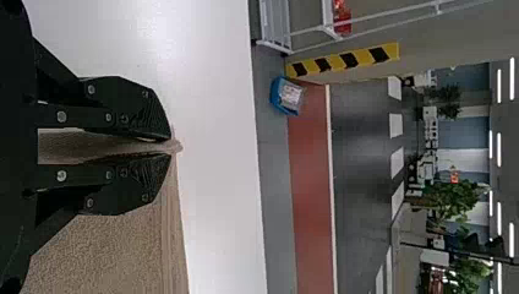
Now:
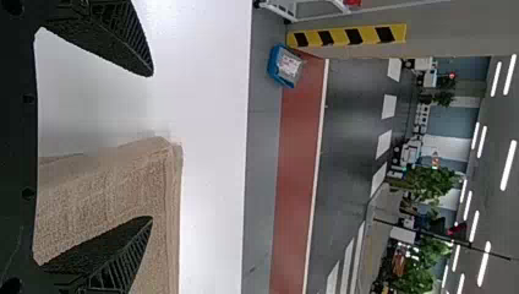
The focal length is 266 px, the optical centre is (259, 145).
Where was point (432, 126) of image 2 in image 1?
[444, 140]
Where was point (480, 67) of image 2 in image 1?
[481, 77]
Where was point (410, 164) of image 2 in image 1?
[428, 181]
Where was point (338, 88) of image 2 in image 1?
[342, 112]
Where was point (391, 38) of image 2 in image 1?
[385, 57]
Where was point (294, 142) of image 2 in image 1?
[305, 169]
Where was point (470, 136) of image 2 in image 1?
[486, 145]
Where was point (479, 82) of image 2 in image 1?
[483, 91]
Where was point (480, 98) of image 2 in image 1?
[487, 106]
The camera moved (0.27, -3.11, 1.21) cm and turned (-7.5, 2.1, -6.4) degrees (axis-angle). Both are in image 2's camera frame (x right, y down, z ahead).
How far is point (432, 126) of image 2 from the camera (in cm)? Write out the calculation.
Same point in image 1: (444, 140)
Lens distortion: small
Corrected for the turn = (444, 140) rotated by (7.5, -2.1, 6.4) degrees = (432, 125)
Disparity in y = 125 - 126 = -1 px, too small to triangulate
Estimated depth ~ 1318.5 cm
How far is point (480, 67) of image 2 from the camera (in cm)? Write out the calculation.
Same point in image 1: (481, 77)
Lens distortion: small
Corrected for the turn = (481, 77) rotated by (7.5, -2.1, 6.4) degrees = (481, 67)
Disparity in x = 481 - 480 = 1 px, too small to triangulate
Estimated depth ~ 1165.7 cm
